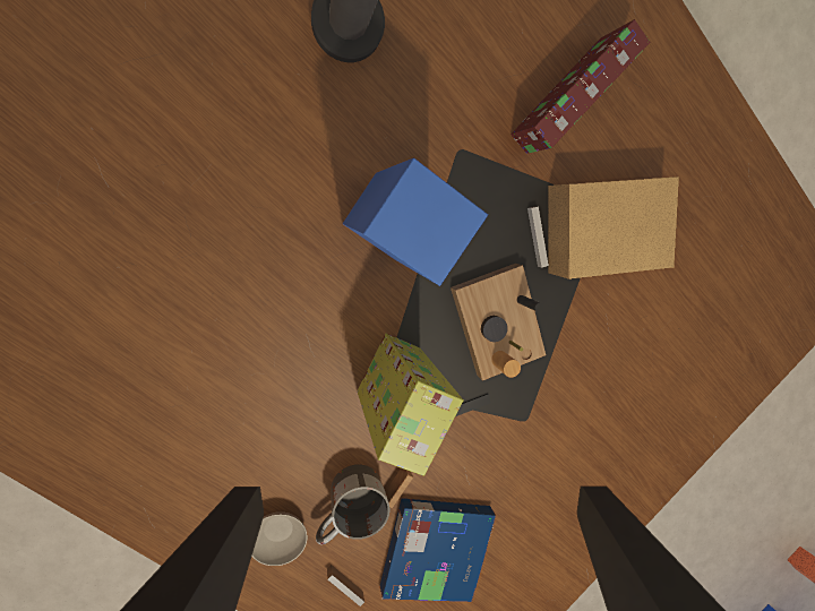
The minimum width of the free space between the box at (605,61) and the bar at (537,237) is 7.6 cm.
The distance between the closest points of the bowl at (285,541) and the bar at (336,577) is 6.7 cm.
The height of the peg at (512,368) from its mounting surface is 4.5 cm.
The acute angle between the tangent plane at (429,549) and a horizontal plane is 0°.
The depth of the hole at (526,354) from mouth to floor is 0.4 cm.
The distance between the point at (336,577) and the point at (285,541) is 9.8 cm.
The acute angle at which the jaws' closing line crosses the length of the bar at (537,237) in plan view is 77°.
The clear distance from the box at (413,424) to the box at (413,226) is 10.7 cm.
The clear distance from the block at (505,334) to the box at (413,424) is 7.1 cm.
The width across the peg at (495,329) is 3.8 cm.
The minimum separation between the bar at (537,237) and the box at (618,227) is 0.7 cm.
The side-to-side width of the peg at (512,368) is 2.6 cm.
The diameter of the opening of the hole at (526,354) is 1.7 cm.
